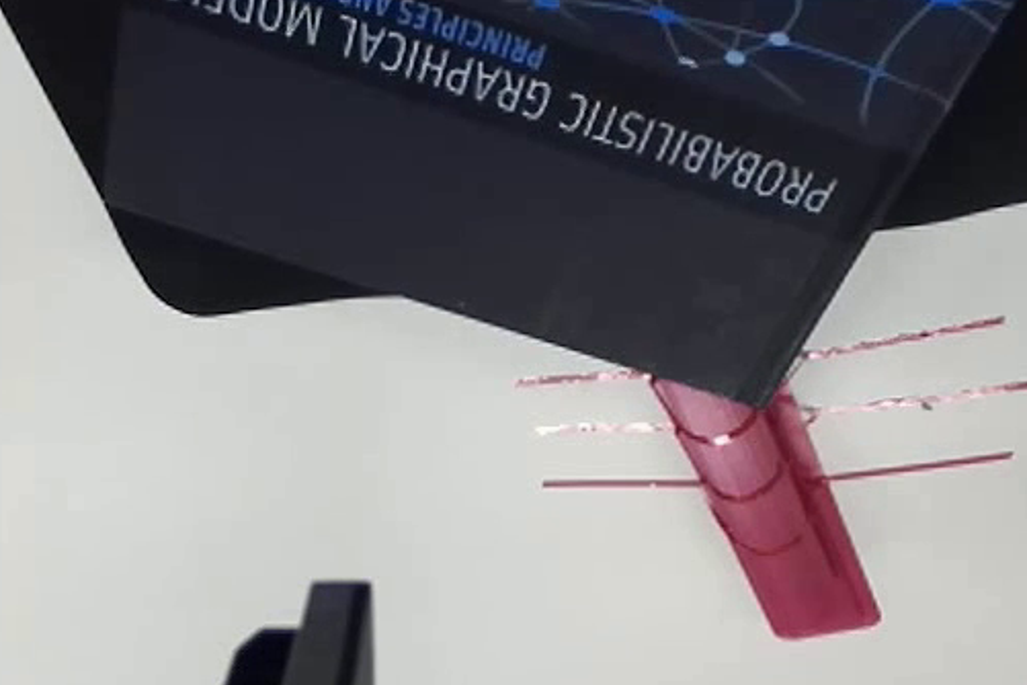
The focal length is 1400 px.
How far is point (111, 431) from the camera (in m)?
0.56
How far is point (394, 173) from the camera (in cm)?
38.6
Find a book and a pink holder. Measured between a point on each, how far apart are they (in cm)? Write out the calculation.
Book: pixel (495, 93), depth ≈ 36.4 cm
Pink holder: pixel (792, 544), depth ≈ 51.4 cm
Difference across the image ≈ 16.8 cm
Depth difference = 51.4 - 36.4 = 15.0 cm
Distance = √(difference across the image² + depth difference²) = √(16.8² + 15.0²) = 22.5 cm
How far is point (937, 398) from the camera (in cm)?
48.7
